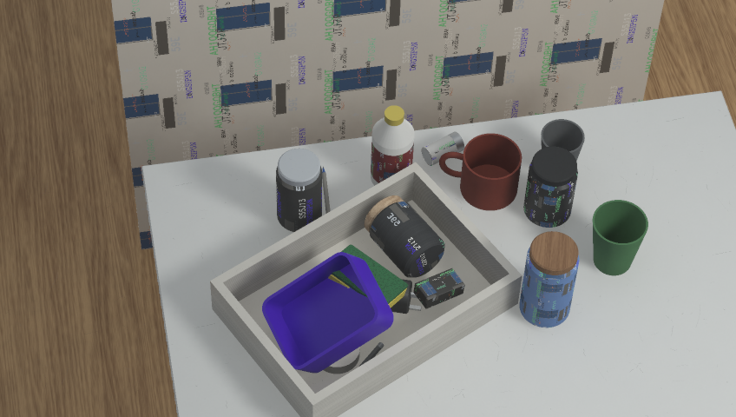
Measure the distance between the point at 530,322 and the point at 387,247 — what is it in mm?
242

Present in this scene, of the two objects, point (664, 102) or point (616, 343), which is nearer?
point (616, 343)

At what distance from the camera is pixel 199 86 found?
3.475 m

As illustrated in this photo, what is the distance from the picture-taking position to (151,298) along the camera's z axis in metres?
3.768

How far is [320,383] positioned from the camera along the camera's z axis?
2.877 meters

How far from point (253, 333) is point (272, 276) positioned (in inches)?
5.96

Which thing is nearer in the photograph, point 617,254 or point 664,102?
point 617,254

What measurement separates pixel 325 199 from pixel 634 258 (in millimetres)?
486

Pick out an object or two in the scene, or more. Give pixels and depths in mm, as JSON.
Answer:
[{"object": "box", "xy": [438, 288], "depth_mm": 2913}]

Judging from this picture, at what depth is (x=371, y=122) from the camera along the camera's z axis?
11.968 ft

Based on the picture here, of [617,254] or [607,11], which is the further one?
[607,11]

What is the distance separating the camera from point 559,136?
3.099m

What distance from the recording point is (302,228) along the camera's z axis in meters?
2.952

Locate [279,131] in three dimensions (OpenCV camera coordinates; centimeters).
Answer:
(-16.2, -14.1, 361.9)

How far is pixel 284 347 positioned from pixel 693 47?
1.657 m

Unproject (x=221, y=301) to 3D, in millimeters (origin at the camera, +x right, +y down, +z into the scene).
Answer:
(-215, 137, 2894)

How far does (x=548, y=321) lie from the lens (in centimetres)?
292.7

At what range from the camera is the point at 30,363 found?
144.72 inches
